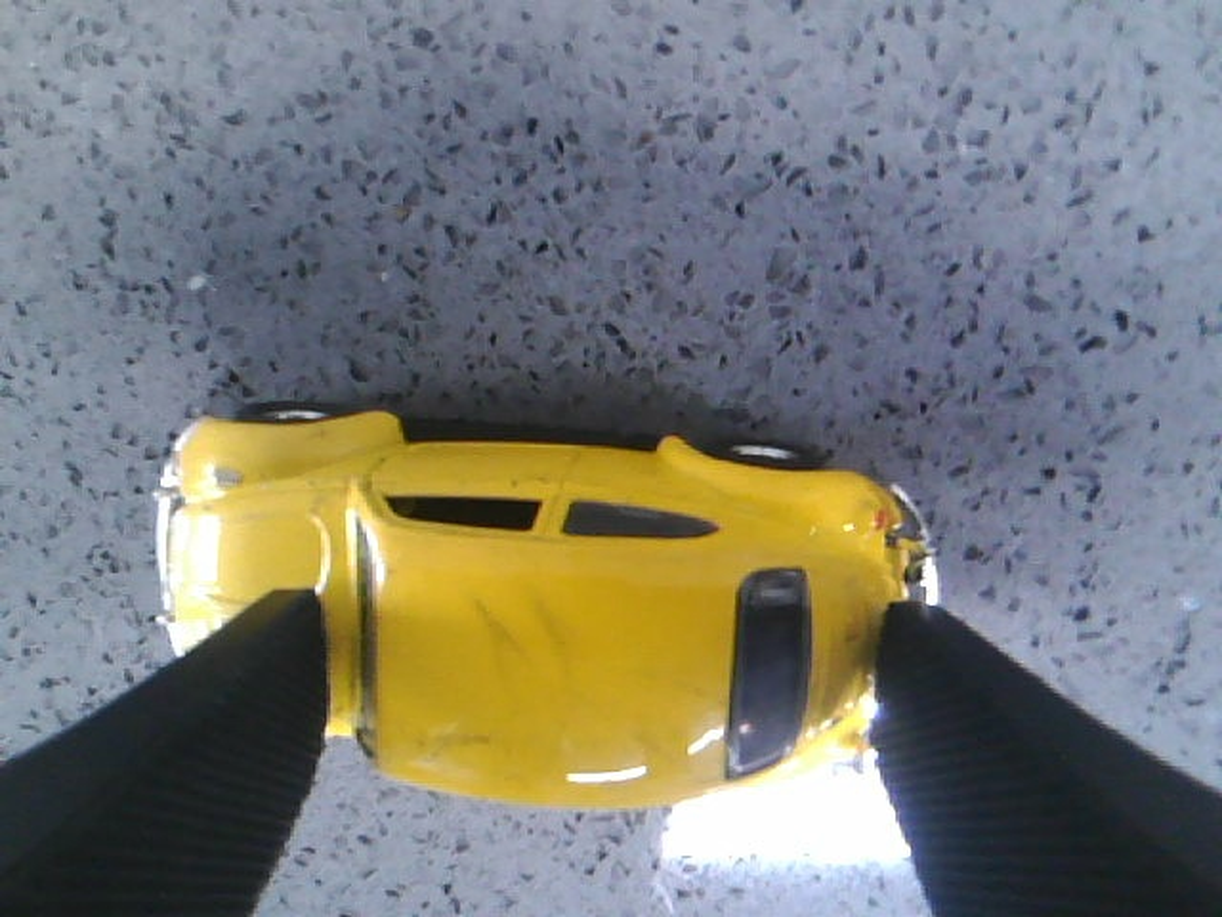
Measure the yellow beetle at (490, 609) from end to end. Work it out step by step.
Real size ≈ 9.0 cm
Edges: (163, 582), (874, 642)
Apparent size = √((874 − 163)² + (642 − 582)²) = 714 px
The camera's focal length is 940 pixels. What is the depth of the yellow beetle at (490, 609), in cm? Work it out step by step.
Distance from the camera = focal length × real size / apparent size = 940 × 9.0 / 714 = 11.8 cm
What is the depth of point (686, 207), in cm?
13.5
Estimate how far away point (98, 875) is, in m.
0.07
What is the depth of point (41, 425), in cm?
15.3
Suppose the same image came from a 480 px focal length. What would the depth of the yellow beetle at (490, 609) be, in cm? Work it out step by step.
Distance from the camera = focal length × real size / apparent size = 480 × 9.0 / 714 = 6.1 cm
